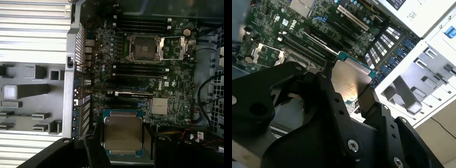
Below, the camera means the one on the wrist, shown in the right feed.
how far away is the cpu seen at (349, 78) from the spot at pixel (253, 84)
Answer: About 9 cm.
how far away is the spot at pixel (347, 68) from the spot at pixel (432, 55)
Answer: About 35 cm.
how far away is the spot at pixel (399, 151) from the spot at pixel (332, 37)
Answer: About 33 cm.
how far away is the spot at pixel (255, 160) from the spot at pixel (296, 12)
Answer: About 34 cm.
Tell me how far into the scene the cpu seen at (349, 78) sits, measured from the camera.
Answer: About 14 cm.
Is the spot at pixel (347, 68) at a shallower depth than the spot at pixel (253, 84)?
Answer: No.
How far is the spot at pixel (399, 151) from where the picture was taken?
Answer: About 7 cm.
